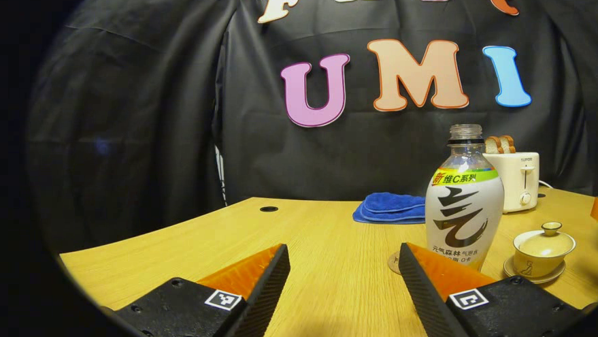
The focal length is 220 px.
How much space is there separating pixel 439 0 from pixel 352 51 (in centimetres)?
57.4

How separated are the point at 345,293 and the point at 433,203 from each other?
6.46 inches

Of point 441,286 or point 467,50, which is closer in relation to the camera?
point 441,286

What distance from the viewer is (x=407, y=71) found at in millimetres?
619

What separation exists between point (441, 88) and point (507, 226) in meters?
0.558

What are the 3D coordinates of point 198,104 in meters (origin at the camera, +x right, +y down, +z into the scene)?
(-0.416, -0.275, 0.782)

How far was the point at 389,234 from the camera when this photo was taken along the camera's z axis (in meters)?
0.382

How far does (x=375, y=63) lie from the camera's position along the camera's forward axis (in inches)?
26.42

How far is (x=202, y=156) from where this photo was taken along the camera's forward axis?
805mm

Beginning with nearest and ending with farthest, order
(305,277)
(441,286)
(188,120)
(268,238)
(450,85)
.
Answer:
(441,286) → (305,277) → (268,238) → (450,85) → (188,120)

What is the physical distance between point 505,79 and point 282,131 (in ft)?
3.001

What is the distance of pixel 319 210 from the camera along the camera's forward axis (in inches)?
24.26

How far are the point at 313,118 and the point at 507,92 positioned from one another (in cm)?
76.0

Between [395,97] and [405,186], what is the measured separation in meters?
0.355

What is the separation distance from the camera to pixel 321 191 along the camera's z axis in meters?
0.788

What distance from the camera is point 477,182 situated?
118 millimetres

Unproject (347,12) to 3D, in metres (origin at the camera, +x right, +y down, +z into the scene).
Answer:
(0.172, -0.786, 0.720)

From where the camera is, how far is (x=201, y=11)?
724mm

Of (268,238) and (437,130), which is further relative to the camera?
(437,130)

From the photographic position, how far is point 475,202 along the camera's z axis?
118 millimetres

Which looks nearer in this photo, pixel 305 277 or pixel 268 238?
pixel 305 277

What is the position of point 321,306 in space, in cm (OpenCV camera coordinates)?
(1.4, 17.3, 19.6)

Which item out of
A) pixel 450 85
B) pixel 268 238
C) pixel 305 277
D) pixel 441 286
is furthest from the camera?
pixel 450 85
